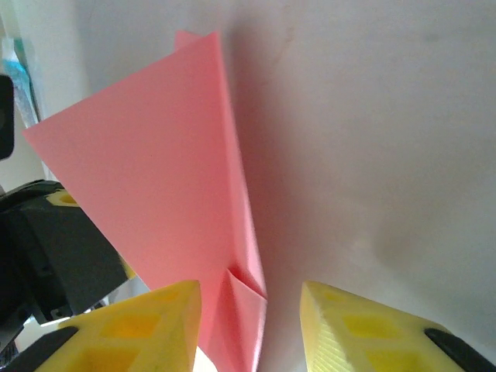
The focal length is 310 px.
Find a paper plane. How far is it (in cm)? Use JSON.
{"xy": [155, 178], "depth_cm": 12.3}
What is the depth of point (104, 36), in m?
0.21
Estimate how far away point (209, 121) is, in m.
0.12
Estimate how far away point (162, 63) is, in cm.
11.3
